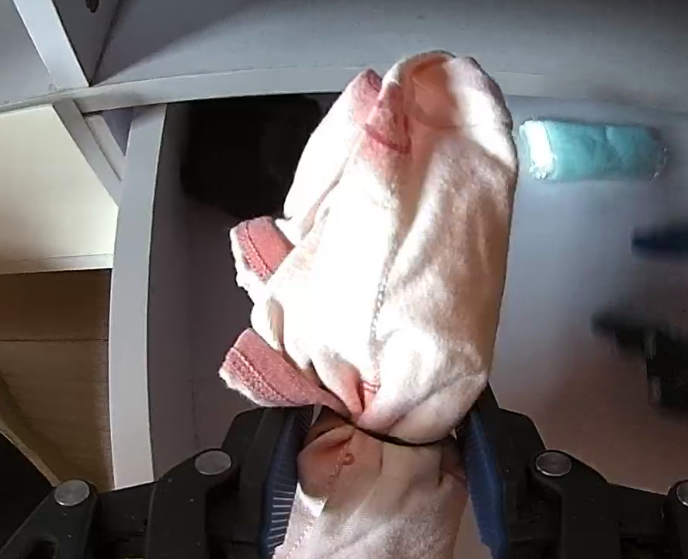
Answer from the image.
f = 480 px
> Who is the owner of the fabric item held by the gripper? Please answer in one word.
Unknown.
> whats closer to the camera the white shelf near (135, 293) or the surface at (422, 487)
The surface at (422, 487)
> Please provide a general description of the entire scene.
A black gripper with blue pads holds a bundle of pale fabric with pink trim, which has a thin dark band around it. Behind it, a rolled turquoise item and several dark objects are visible. Pale panels frame the area, and a wood-toned surface appears at the lower left.
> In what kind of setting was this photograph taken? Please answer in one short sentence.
It was taken over what appears to be an open, pale drawer or compartment in a piece of furniture.
